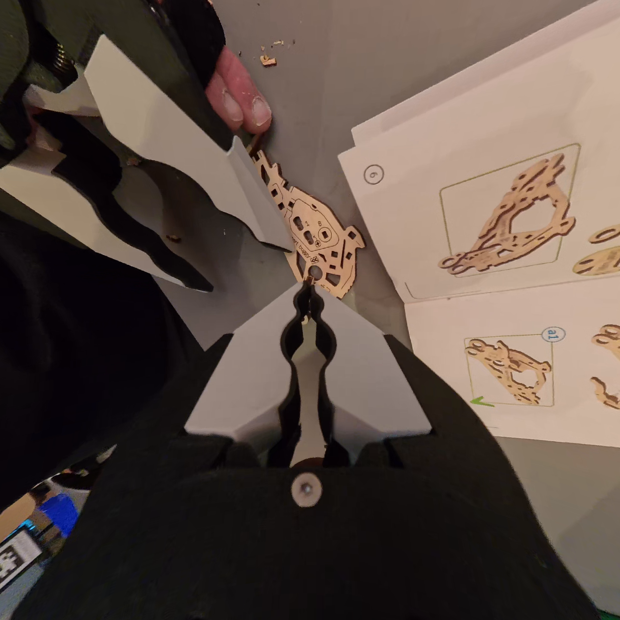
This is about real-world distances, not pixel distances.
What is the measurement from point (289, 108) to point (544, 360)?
17.5 cm

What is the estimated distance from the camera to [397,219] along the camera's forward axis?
97 mm

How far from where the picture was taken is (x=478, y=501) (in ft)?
0.169

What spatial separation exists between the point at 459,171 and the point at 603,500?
0.193 m

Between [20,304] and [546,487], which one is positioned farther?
[20,304]

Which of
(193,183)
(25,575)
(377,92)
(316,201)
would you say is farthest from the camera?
(25,575)

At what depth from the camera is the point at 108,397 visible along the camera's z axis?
248 millimetres

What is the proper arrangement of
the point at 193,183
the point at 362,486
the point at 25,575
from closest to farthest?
1. the point at 362,486
2. the point at 193,183
3. the point at 25,575

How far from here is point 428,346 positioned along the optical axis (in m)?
0.147

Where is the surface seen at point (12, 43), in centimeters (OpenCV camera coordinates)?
(-7.8, -7.0, 6.8)

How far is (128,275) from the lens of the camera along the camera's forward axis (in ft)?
0.848

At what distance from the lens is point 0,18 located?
0.065 metres

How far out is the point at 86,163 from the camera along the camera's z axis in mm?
117

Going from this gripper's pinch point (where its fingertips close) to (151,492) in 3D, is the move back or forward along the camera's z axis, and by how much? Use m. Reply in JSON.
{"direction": "back", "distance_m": 0.100}

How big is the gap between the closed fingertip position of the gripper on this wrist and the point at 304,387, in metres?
0.095

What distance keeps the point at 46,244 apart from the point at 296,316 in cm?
23.1

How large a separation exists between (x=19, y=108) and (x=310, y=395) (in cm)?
20.7

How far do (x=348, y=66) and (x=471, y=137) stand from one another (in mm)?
76

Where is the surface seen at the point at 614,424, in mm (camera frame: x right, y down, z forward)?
(144, 54, 123)

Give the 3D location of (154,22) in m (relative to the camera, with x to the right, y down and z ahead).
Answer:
(-0.042, -0.077, 0.070)

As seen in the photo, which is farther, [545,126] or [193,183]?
[193,183]

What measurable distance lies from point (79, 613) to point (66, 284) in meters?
0.241

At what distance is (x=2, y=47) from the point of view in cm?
6.9

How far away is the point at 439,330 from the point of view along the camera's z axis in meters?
0.141

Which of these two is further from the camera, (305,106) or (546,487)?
(546,487)

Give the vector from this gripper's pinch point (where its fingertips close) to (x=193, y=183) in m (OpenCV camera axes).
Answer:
(-0.078, -0.070, 0.021)

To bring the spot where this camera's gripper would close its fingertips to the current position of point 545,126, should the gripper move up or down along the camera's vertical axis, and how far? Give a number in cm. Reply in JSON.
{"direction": "up", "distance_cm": 3.3}
